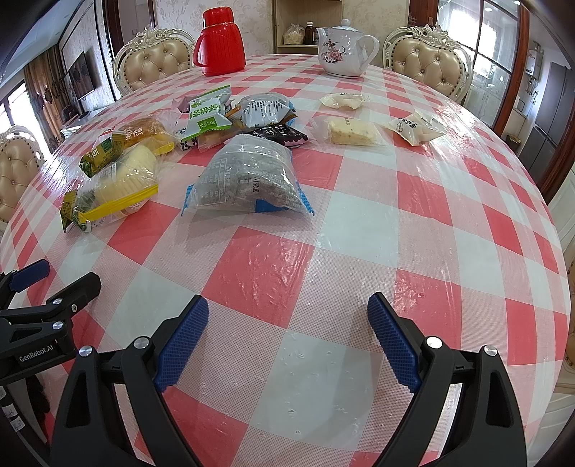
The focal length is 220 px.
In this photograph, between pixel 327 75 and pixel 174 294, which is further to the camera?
pixel 327 75

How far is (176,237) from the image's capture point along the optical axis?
149mm

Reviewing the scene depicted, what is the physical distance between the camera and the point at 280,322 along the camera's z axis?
0.11 meters

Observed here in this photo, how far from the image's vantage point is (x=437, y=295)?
0.389ft

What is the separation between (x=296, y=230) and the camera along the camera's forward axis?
15.1cm

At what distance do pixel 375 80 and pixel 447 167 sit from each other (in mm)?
427

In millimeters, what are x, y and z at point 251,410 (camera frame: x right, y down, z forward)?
(-19, 86, 85)

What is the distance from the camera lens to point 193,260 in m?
0.14

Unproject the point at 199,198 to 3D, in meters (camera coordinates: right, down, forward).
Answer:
(-0.058, -0.026, 0.134)

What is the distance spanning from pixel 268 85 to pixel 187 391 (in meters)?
0.49

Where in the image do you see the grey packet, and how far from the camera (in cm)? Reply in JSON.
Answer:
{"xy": [248, 180], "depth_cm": 13.7}

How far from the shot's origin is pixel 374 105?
0.31 meters

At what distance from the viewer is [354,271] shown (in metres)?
0.13

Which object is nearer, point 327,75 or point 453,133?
point 453,133

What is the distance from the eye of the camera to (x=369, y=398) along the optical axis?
0.09 m

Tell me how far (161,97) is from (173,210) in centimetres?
47.9

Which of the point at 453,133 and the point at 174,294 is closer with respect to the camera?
the point at 174,294

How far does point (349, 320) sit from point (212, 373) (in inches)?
3.15
